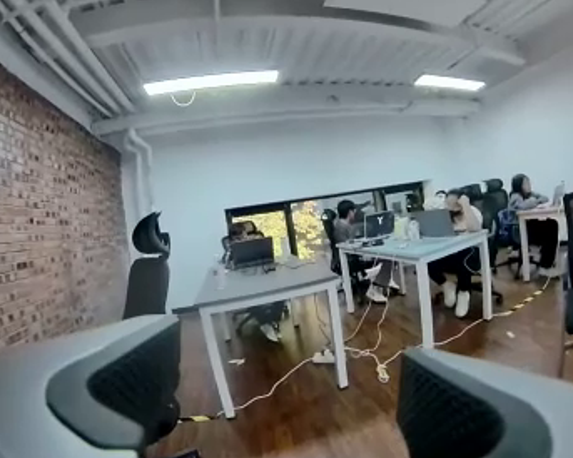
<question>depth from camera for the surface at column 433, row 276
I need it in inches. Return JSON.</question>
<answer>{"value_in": 85.7}</answer>
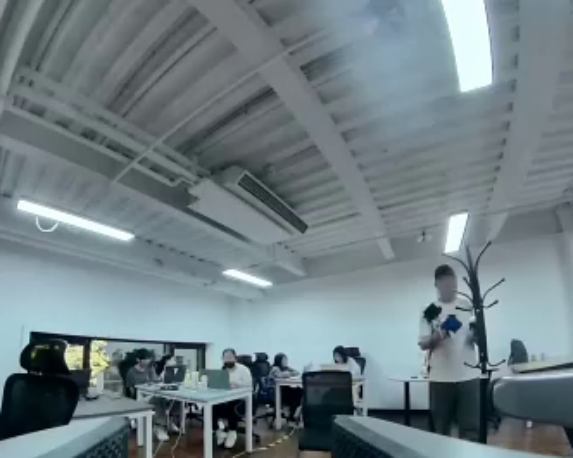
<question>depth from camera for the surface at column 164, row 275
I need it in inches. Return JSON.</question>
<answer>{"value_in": 141.8}</answer>
